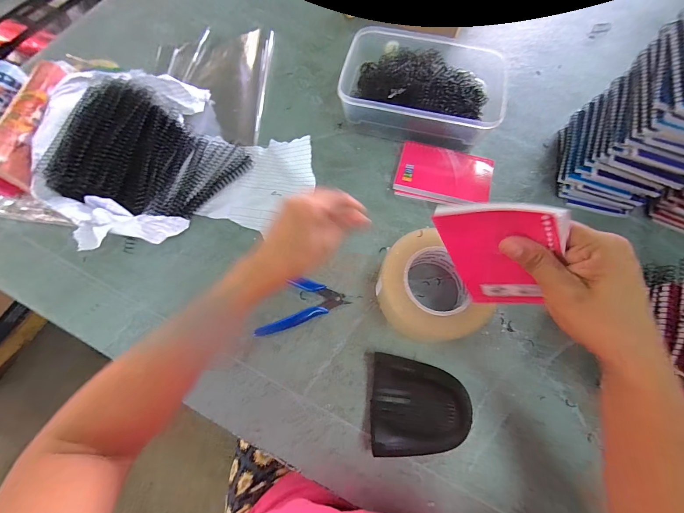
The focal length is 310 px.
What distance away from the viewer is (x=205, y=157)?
1.525 feet

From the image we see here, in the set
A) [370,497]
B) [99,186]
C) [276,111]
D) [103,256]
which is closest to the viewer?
[370,497]

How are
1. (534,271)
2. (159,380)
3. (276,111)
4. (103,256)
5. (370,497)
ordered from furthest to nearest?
(276,111), (103,256), (370,497), (159,380), (534,271)

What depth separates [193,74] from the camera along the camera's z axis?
554 mm

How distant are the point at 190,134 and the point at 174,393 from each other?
0.382 metres

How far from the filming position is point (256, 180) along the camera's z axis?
1.492ft

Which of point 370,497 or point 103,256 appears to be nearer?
point 370,497

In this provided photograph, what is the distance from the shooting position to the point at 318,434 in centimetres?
34.0

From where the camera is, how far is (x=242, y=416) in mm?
344

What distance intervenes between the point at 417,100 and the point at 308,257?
0.313 metres

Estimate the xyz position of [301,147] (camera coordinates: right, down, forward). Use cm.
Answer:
(-5.8, -15.4, 43.6)

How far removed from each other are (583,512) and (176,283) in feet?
1.703

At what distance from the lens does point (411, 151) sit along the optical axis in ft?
1.514

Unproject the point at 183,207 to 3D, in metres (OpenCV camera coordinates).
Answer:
(-0.218, -0.068, 0.427)

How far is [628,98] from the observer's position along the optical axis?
36.8cm

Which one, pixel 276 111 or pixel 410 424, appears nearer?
pixel 410 424

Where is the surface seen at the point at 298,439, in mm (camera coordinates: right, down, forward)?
(-47, 199, 337)

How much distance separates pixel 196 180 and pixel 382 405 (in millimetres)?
387

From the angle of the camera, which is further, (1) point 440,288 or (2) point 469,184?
(2) point 469,184

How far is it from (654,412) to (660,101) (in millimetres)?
293

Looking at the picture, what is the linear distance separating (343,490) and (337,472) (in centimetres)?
1.8

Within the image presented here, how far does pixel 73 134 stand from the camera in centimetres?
36.4

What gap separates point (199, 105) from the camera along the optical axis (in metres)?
0.464
